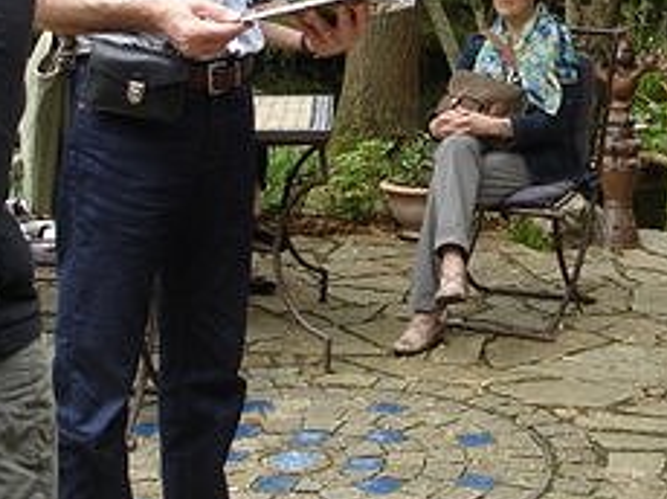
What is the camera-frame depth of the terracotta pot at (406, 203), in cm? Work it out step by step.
Edges: (405, 183), (405, 232)
Actual size across the line of sight ~ 22.3 cm
Apparent size = 232 - 183 = 49 px
Focal length ~ 1500 px
Depth = focal length * actual size / apparent size = 1500 * 22.3 / 49 = 682.7 cm
